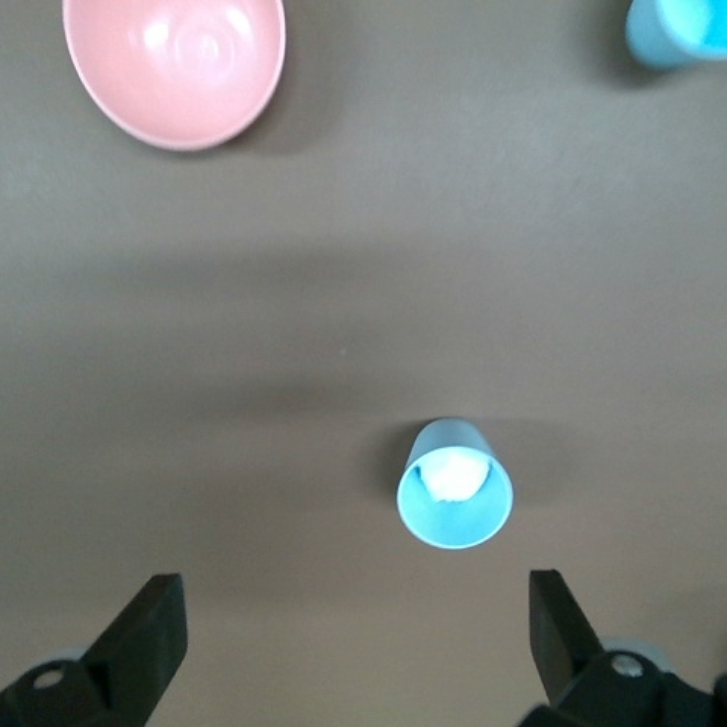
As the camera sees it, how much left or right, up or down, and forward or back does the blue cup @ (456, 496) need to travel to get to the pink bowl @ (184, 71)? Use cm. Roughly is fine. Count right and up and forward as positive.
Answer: (-19, 29, -6)
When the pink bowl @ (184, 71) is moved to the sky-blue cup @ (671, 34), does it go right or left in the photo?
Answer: right
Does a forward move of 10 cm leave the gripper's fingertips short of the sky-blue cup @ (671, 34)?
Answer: yes
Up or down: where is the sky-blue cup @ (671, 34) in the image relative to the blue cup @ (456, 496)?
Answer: up
